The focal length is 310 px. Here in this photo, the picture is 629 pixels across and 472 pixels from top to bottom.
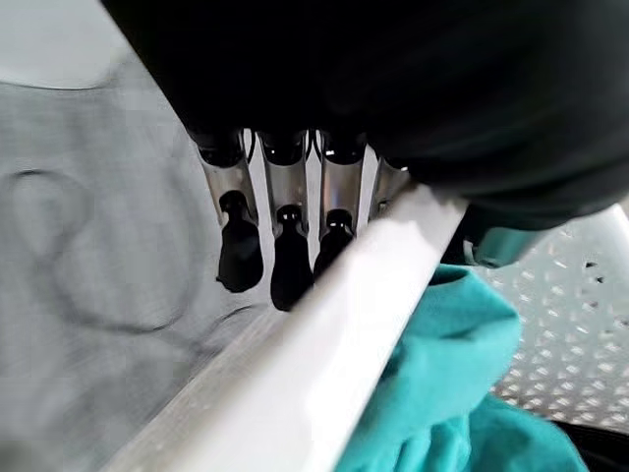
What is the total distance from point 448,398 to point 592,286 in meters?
0.133

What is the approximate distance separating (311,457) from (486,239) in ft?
0.231

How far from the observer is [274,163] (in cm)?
11.4

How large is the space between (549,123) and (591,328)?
0.190 m

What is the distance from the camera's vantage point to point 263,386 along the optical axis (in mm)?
51

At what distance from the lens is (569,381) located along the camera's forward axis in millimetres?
198

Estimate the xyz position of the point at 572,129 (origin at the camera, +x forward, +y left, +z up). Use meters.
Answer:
(0.050, -0.041, 0.020)

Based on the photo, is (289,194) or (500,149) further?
(289,194)

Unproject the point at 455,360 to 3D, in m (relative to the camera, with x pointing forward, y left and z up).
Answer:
(0.098, -0.043, -0.034)

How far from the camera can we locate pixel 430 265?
0.075 m

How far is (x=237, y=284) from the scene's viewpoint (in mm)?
118

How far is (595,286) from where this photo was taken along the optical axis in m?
0.169

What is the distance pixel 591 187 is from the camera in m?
0.061

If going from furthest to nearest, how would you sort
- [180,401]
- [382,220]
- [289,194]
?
1. [180,401]
2. [289,194]
3. [382,220]

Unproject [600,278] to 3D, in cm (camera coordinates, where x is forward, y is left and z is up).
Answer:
(16.5, -15.0, -1.3)

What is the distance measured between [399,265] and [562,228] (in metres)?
0.136

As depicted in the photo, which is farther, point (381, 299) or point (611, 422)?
point (611, 422)

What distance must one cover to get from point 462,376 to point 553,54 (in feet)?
0.292

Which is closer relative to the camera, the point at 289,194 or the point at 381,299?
the point at 381,299

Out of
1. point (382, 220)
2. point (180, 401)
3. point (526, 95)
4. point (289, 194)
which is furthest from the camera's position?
point (180, 401)

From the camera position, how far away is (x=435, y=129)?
59 millimetres

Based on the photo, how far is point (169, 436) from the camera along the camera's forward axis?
137 mm

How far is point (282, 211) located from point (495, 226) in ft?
0.270
